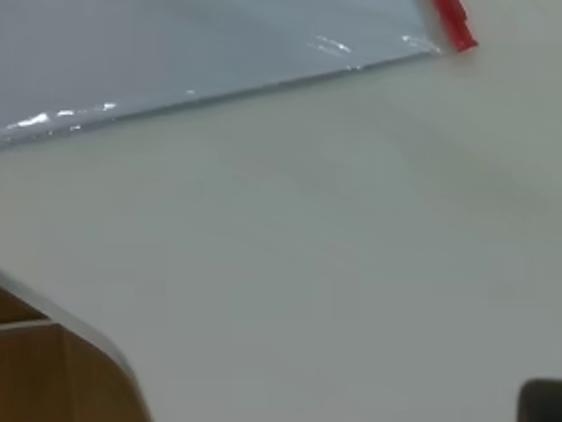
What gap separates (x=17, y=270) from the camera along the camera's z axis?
0.504 metres

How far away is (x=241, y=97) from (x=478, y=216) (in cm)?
11.8

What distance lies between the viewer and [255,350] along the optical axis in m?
0.493

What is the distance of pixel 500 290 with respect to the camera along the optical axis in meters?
0.510

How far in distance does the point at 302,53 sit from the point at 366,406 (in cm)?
16.8

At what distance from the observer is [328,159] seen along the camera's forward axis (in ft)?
1.752

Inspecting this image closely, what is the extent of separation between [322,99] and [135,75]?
0.084 metres

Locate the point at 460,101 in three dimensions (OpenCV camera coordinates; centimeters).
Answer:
(8.2, -5.0, 55.1)

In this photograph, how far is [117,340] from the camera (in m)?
0.493

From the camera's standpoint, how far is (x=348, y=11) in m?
0.570

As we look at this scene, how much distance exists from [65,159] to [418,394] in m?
0.179

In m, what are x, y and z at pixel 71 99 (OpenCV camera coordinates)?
(-0.092, -0.049, 0.541)

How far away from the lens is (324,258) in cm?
51.3

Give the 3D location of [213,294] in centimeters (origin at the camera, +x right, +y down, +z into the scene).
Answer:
(-2.7, 3.4, 50.3)

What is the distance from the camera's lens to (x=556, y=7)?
0.578 m

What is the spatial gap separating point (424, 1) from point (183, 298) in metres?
0.188

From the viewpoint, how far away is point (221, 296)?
1.650 feet
